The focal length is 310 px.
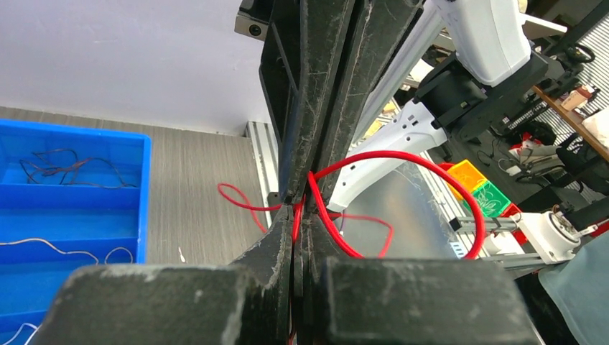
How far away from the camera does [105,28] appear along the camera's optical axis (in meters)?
0.512

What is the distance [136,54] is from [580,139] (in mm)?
3734

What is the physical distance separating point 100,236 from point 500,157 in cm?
375.8

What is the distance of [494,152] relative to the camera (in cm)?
333.9

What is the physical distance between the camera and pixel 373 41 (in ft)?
0.330

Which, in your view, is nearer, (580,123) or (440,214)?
(440,214)

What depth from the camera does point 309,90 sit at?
0.101 meters

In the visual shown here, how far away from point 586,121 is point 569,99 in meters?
0.283

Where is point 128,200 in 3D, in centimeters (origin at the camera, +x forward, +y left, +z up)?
(47.4, 27.0, -4.1)

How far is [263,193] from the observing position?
63.2 cm

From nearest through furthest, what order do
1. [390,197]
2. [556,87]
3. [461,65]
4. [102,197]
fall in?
1. [461,65]
2. [102,197]
3. [390,197]
4. [556,87]

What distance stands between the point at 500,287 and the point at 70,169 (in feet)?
1.970

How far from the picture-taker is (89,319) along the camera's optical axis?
29 mm

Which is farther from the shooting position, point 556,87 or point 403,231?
point 556,87

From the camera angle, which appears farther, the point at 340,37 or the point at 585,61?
the point at 585,61

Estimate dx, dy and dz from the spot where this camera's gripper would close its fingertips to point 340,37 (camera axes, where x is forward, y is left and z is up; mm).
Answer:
(-51, -15, 62)

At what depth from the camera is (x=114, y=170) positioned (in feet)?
1.709

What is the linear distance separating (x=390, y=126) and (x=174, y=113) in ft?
1.549

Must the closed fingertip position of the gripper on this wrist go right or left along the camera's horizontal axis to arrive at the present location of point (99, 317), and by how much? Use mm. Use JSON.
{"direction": "left", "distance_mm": 17}

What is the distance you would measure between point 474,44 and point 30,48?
65.7 centimetres

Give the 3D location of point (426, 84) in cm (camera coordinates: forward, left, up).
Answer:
(41.6, -16.4, 11.9)

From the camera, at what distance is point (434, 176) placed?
936mm

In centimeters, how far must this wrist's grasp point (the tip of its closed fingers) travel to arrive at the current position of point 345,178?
30.9

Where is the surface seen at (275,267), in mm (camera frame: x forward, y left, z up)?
(75, 7, -23)

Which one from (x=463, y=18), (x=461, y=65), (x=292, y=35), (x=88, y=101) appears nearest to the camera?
(x=292, y=35)

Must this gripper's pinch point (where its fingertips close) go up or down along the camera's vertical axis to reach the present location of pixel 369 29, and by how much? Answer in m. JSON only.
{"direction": "up", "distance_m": 0.065}

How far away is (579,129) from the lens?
2.420 meters
